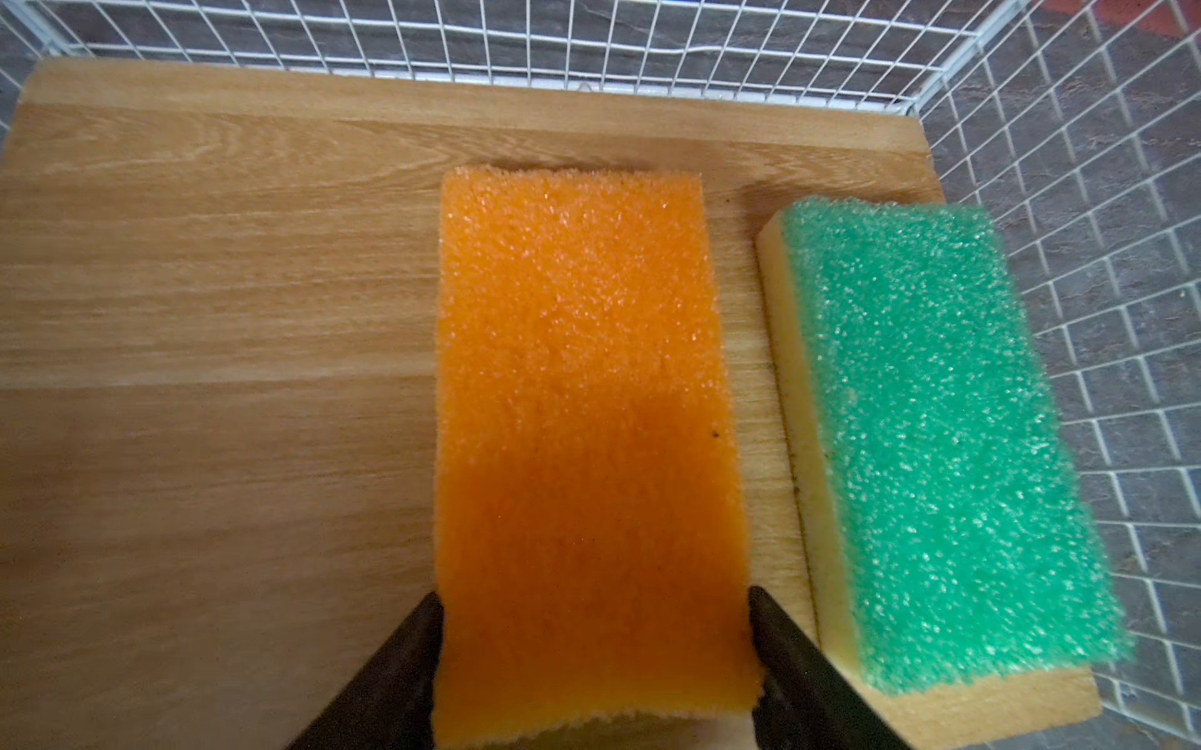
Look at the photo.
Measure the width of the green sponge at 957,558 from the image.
7.0 centimetres
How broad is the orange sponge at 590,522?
6.5 centimetres
